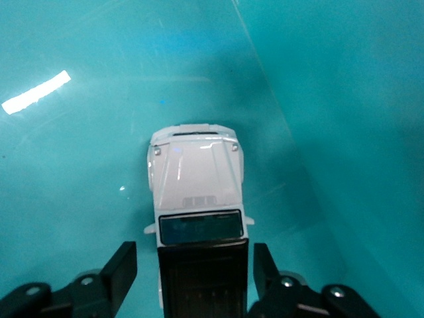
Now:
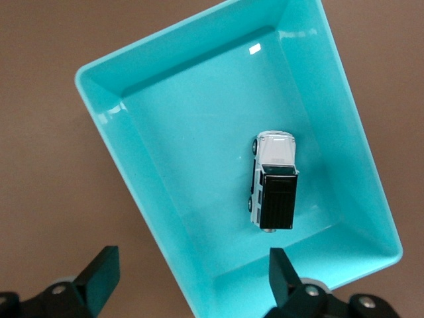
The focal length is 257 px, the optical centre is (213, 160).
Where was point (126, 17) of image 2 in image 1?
out of view
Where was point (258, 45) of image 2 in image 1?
out of view
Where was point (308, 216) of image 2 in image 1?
hidden
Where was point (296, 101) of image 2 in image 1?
[239, 49]
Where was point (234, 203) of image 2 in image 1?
hidden
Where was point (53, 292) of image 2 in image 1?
on the gripper
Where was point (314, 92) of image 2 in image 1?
[277, 14]
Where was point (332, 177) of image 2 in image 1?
[324, 206]
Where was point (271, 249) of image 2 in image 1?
on the gripper
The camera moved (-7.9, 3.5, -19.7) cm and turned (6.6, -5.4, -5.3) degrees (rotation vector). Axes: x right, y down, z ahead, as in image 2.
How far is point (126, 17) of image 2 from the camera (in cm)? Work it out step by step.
Same point in image 1: out of view, so can't triangulate
Depth by eye ≈ 32.2 cm
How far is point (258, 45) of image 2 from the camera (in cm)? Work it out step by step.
Same point in image 1: out of view, so can't triangulate
Depth by eye ≈ 33.6 cm
